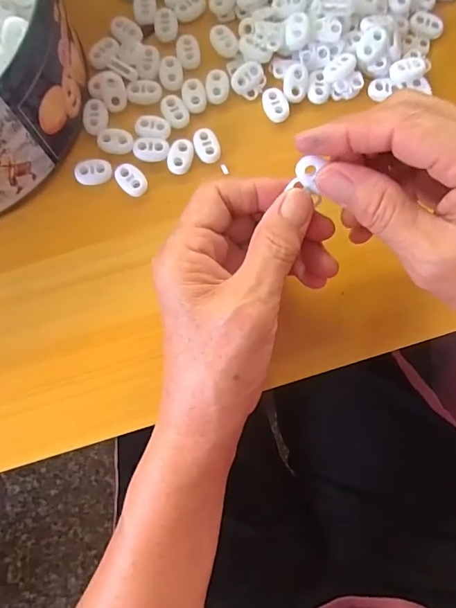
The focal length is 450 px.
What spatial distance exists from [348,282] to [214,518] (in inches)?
6.13

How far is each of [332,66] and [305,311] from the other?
0.157m

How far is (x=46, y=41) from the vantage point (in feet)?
0.772

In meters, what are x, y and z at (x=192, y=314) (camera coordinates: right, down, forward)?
(-0.016, 0.005, 0.205)

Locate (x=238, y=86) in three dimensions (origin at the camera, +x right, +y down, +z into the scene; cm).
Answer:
(0.6, -14.0, 29.1)

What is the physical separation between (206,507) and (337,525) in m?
0.220

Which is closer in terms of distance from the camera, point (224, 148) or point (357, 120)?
point (357, 120)

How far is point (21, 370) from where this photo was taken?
0.263m

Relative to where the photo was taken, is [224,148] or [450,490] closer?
[224,148]

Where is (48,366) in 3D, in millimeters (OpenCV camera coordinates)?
(-105, 37, 265)

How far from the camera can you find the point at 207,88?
11.36 inches

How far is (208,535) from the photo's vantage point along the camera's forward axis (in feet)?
0.786

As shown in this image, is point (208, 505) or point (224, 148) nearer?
point (208, 505)

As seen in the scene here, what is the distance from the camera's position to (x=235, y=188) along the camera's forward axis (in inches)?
8.59

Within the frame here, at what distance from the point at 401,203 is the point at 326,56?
14.8 centimetres

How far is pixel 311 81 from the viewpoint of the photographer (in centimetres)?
29.0

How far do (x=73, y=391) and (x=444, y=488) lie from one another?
1.067 ft

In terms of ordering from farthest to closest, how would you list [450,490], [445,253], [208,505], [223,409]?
1. [450,490]
2. [208,505]
3. [223,409]
4. [445,253]

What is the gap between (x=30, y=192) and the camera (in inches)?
10.97

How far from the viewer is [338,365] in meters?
0.270

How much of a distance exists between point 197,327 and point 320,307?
9.9 centimetres

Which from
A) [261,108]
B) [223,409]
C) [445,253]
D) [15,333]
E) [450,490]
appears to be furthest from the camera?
[450,490]

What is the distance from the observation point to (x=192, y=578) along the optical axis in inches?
9.24
